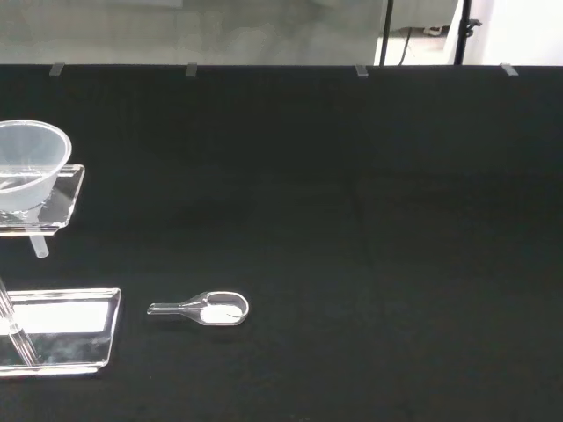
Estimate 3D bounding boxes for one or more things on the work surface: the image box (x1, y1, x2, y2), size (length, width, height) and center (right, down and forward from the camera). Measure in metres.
1. clear plastic scoop: [147, 291, 249, 326]; [0.105, 0.029, 0.018]; [-0.089, 0.105, 0.574] m

